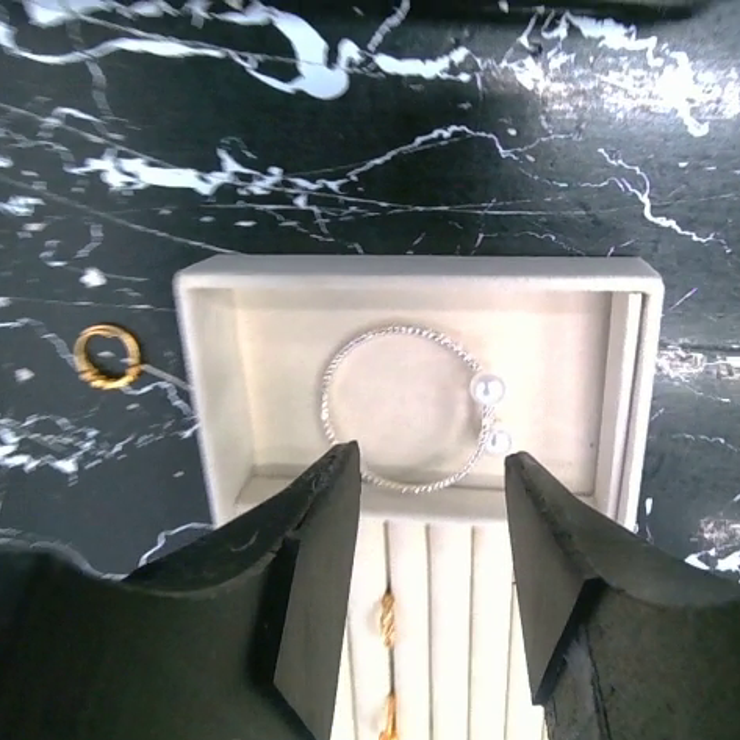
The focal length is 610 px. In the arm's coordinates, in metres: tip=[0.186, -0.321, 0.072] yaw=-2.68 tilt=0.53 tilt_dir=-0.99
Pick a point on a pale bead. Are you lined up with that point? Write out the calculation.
Pale bead: at (488, 390)
Where the gripper would land: (448, 386)
Error right in the image: about 0.013 m
Error up in the image: about -0.001 m
Image right, in the arm's axes = (cos(yaw), sin(yaw)) = (cos(-2.68), sin(-2.68)) = (-0.895, -0.445)
Image up, in the arm's axes = (-sin(yaw), cos(yaw)) = (0.445, -0.895)
Move = error right * image right + error up * image up = 0.013 * (-0.895, -0.445) + (-0.001) * (0.445, -0.895) = (-0.012, -0.005) m
New position = tip + move = (0.186, -0.321) + (-0.012, -0.005) = (0.174, -0.326) m
Length of the move = sqrt((-0.012)^2 + (-0.005)^2) = 0.013 m
Lined up (within 0.02 m)? 0.013 < 0.02, so yes
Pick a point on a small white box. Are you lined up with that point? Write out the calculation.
Small white box: at (563, 327)
Where the gripper would land: (448, 386)
Error right in the image: about 0.036 m
Error up in the image: about 0.020 m
Image right, in the arm's axes = (cos(yaw), sin(yaw)) = (cos(-2.68), sin(-2.68)) = (-0.895, -0.445)
Image up, in the arm's axes = (-sin(yaw), cos(yaw)) = (0.445, -0.895)
Move = error right * image right + error up * image up = 0.036 * (-0.895, -0.445) + 0.020 * (0.445, -0.895) = (-0.023, -0.034) m
New position = tip + move = (0.186, -0.321) + (-0.023, -0.034) = (0.163, -0.355) m
Length of the move = sqrt((-0.023)^2 + (-0.034)^2) = 0.041 m
Lined up (within 0.02 m)? 0.041 >= 0.02, so no
